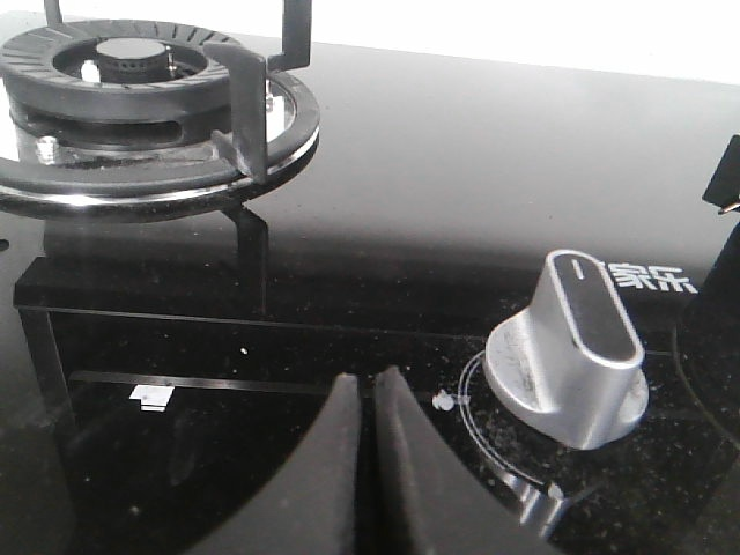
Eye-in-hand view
- distance the spot at column 355, row 330 to the silver stove knob seen at column 569, row 353: 7.7 cm
- distance the spot at column 386, row 532 to the spot at column 149, row 520: 8.2 cm
- distance the spot at column 471, row 405 to the spot at column 285, row 346: 6.2 cm
- distance the spot at column 38, row 512 to the spot at column 552, row 476: 12.6 cm
- depth to the spot at column 471, row 405: 17.0 cm
